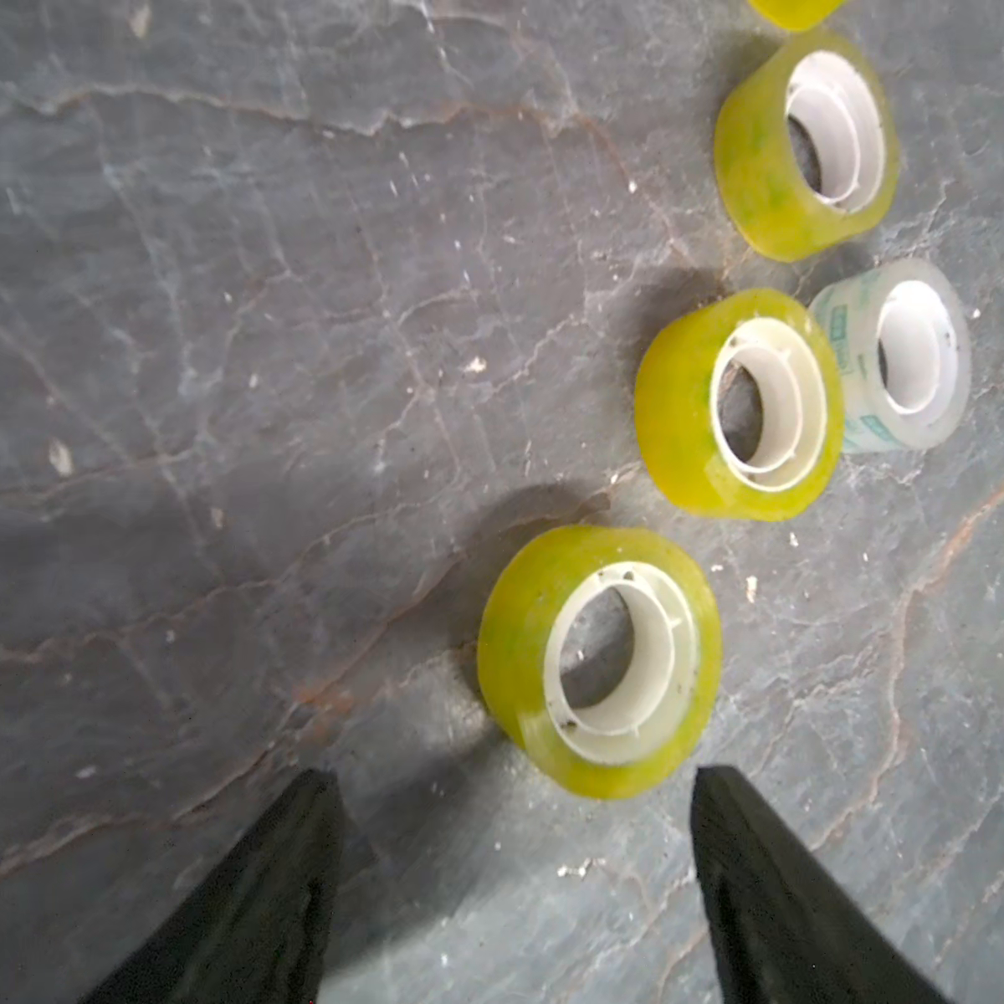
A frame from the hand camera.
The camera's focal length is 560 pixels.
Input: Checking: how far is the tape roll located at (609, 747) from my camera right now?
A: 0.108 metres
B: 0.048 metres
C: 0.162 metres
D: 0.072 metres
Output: A
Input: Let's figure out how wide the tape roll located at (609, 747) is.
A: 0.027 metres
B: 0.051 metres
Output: B
